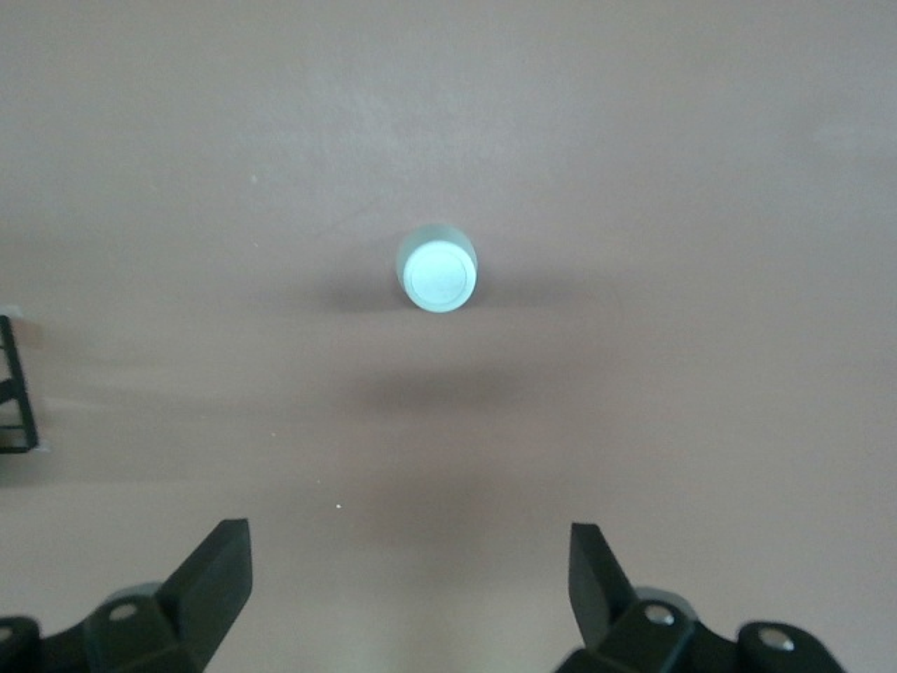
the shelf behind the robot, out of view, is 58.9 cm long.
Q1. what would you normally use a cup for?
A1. it's normally used for holding drinks.

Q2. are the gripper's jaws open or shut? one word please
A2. open

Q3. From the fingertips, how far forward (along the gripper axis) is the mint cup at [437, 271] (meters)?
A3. 0.265 m

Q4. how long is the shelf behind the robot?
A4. the shelf is 58.9 cm long.

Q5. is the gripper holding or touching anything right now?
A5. no, the gripper is open and isn't touching anything.

